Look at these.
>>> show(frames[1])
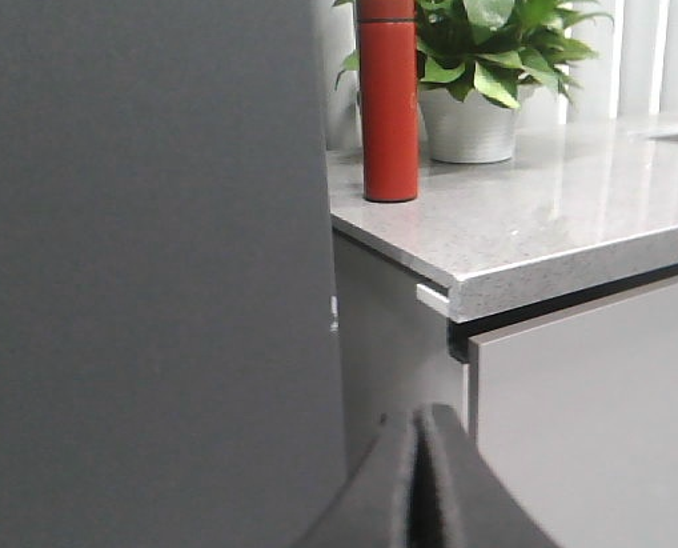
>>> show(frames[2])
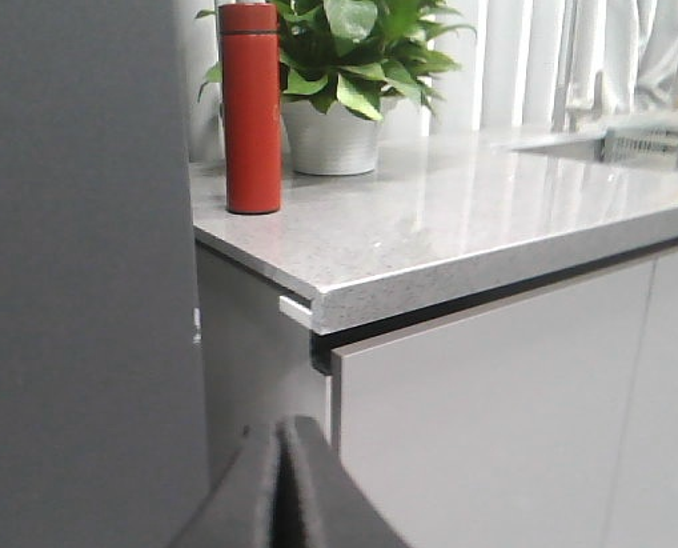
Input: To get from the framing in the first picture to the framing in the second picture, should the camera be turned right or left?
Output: right
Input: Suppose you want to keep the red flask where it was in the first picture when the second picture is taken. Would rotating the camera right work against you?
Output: yes
